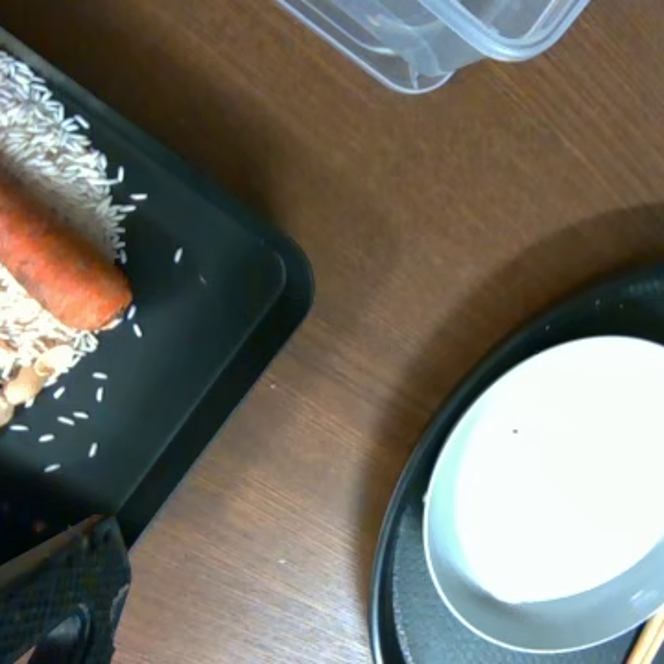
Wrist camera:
the carrot at pixel [78, 284] horizontal side vs hand ... left
fingers to the carrot at pixel [78, 284] forward along the gripper's axis ... 14.2cm
the white bowl at pixel [581, 480] fingertip range ... 26.9cm
